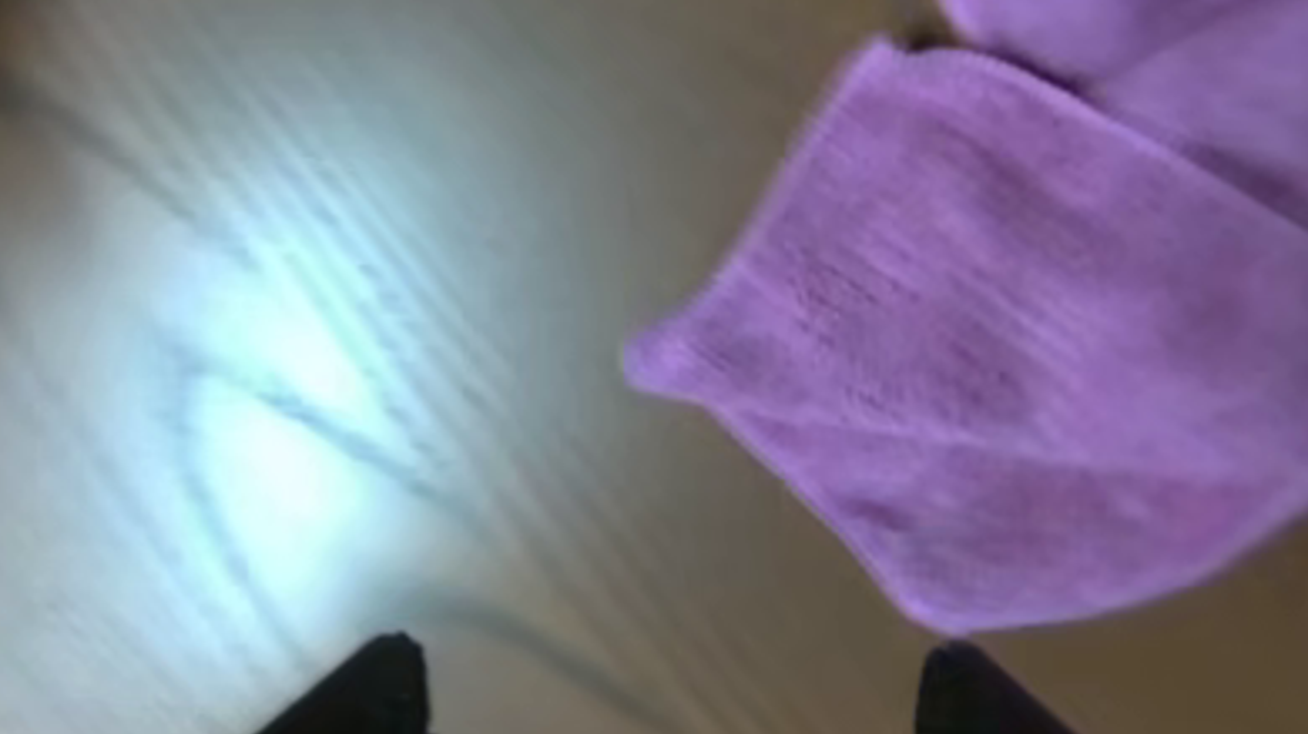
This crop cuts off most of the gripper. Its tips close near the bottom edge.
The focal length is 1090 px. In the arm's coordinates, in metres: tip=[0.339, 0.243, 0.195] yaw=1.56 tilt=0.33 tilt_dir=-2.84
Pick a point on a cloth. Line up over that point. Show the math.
Cloth: at (1188, 269)
Where the gripper would land: (749, 369)
Error right in the image ≈ 0.114 m
Error up in the image ≈ 0.029 m
Image right, in the arm's axes = (cos(yaw), sin(yaw)) = (cos(1.56), sin(1.56)) = (0.011, 1.000)
Image up, in the arm's axes = (-sin(yaw), cos(yaw)) = (-1.000, 0.011)
Move = error right × image right + error up × image up = 0.114 × (0.011, 1.000) + 0.029 × (-1.000, 0.011) = (-0.028, 0.114) m
Goal = tip + move = (0.339, 0.243) + (-0.028, 0.114) = (0.311, 0.357) m
Distance to move = √((-0.028)² + 0.114²) = 0.117 m
Lined up before the move (within 0.02 m)? 0.117 ≥ 0.02, so no
